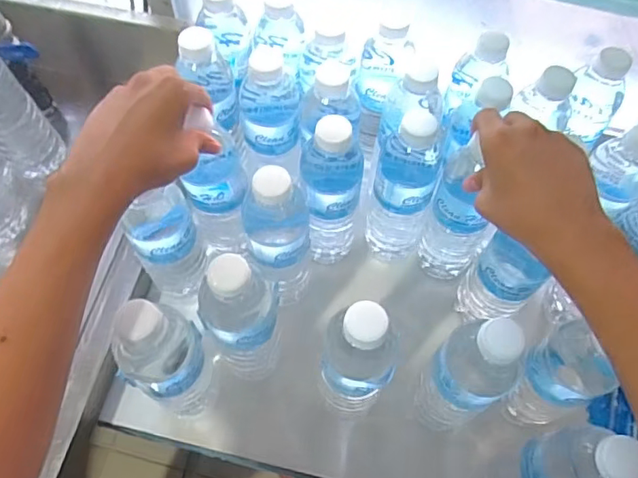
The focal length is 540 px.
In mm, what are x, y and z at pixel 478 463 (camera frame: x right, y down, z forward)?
(157, 220, 532)

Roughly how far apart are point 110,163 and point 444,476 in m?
0.419

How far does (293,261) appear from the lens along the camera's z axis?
0.506 m

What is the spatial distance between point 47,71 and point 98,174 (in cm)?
46.0

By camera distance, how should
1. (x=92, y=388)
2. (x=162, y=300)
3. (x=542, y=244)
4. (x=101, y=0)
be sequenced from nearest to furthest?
(x=542, y=244), (x=92, y=388), (x=162, y=300), (x=101, y=0)

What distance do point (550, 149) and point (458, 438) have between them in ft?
1.010

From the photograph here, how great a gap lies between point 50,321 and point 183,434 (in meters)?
0.270

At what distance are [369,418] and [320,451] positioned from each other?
0.059 metres

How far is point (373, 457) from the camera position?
1.756 feet

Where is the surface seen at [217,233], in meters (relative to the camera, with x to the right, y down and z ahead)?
(-0.116, -0.007, 0.616)

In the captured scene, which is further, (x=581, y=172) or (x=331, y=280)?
(x=331, y=280)

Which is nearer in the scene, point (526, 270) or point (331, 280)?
point (526, 270)

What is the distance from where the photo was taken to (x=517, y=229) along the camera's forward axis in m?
0.380

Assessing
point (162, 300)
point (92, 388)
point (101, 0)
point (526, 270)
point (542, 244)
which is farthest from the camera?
point (101, 0)

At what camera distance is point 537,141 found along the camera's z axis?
388 millimetres

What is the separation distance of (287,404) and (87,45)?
53.4 centimetres

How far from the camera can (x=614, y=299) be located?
1.075 ft

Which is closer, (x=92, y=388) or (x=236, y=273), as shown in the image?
(x=236, y=273)

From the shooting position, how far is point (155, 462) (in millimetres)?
1311

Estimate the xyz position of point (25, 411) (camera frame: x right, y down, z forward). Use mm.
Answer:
(-165, 97, 305)

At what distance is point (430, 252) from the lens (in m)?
0.616

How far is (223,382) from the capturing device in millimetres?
558

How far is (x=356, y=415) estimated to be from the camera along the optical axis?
1.796 ft
